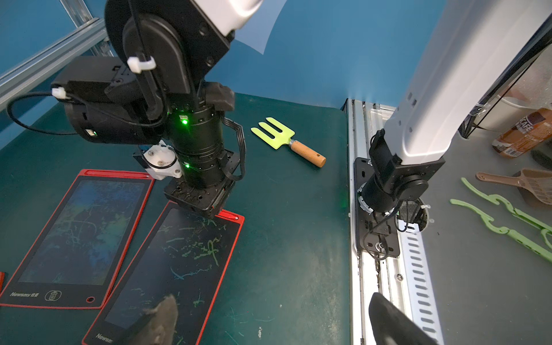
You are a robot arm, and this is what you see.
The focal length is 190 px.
**Question:** how much further forward from fingertips to the wooden handle at [300, 147]
Measure in cm.
**Answer:** 33.8 centimeters

**Question:** In this wrist-cam shot, is the wooden handle at [300, 147] right of the fingers?
**Answer:** yes

